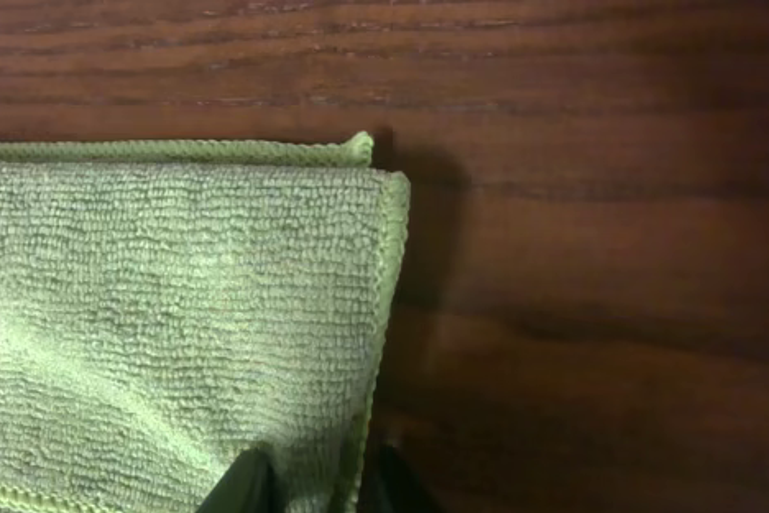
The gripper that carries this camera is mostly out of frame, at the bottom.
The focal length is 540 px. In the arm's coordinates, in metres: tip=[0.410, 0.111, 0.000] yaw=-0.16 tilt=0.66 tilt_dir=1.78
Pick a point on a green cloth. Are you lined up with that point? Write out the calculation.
Green cloth: at (89, 311)
Spot straight below the gripper: (308, 489)
Gap right in the image ~ -0.046 m
Gap up in the image ~ 0.033 m
Image right, in the arm's axes = (cos(yaw), sin(yaw)) = (cos(-0.16), sin(-0.16)) = (0.987, -0.159)
Image up, in the arm's axes = (-sin(yaw), cos(yaw)) = (0.159, 0.987)
Move = gap right * image right + gap up * image up = -0.046 * (0.987, -0.159) + 0.033 * (0.159, 0.987) = (-0.040, 0.040) m
New position = tip + move = (0.410, 0.111) + (-0.040, 0.040) = (0.370, 0.151) m
Distance to move = sqrt((-0.040)**2 + 0.040**2) = 0.057 m
Lined up (within 0.02 m)? 0.057 >= 0.02, so no
